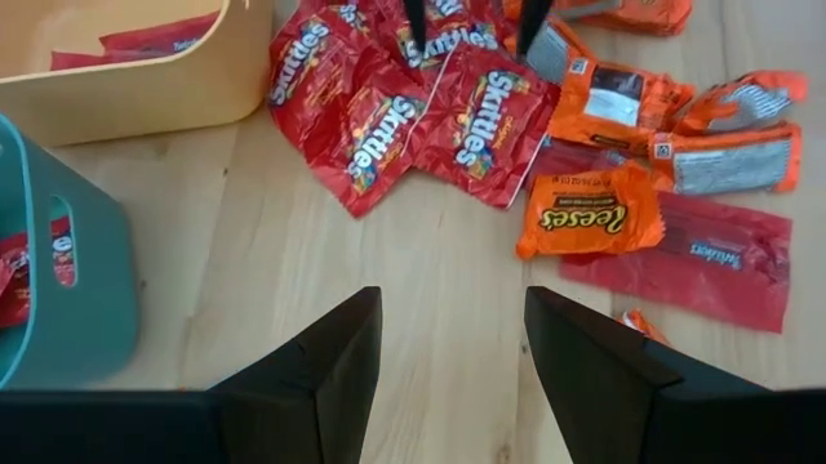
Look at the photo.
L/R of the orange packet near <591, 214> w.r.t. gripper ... right
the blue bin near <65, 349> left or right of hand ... left
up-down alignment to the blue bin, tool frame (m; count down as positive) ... +0.05
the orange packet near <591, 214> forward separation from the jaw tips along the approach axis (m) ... 0.12
